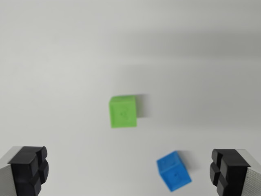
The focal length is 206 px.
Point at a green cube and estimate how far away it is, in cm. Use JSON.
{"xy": [123, 111], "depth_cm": 42.1}
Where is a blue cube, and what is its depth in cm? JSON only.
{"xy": [174, 171], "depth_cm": 44.7}
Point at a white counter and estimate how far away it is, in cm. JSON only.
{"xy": [61, 61], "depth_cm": 44.6}
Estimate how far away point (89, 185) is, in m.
0.517
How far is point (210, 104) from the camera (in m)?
0.465
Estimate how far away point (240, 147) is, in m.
0.489
